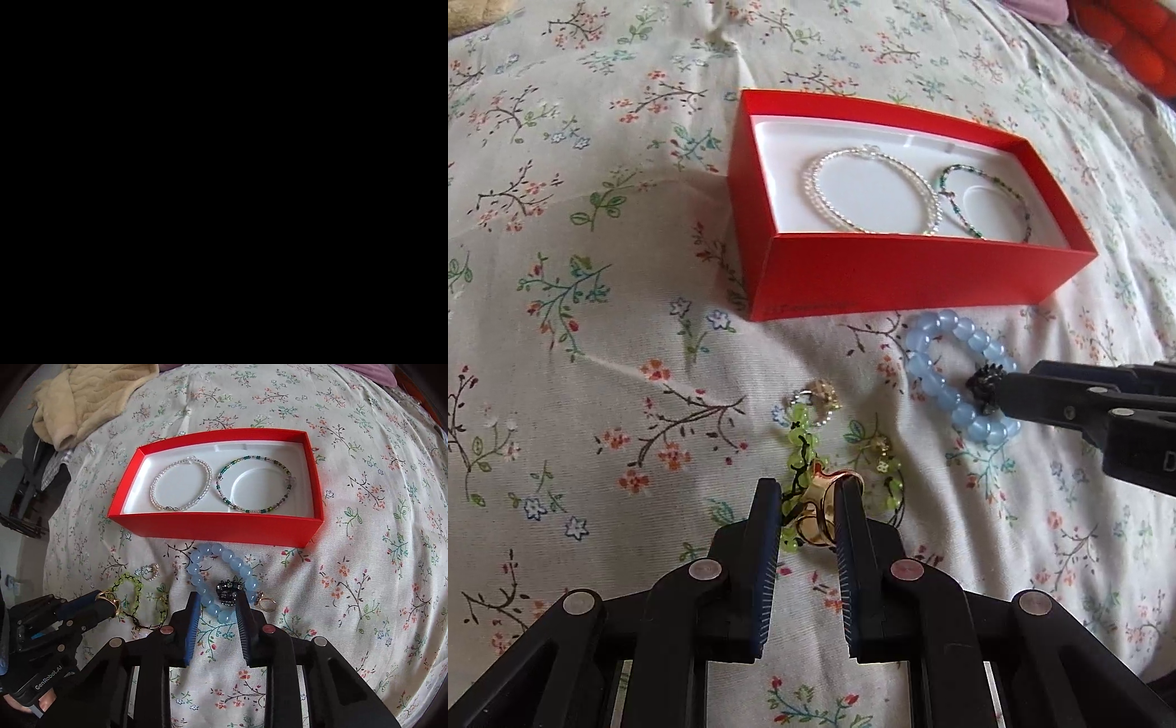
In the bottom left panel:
### how far is pixel (254, 644) from the red box at pixel (218, 529) in real life
In centimeters, please. Digits only.
9.0

### Figure out whether the red box at pixel (218, 529) or pixel (254, 644) is nearer the camera.
pixel (254, 644)

### Farther one, pixel (166, 519) or pixel (208, 464)?
pixel (208, 464)

### Along the viewing direction, how far away is pixel (138, 644) in centimeters? Digits only.
6.9

### whats closer to the camera pixel (260, 698) or pixel (110, 627)
pixel (260, 698)

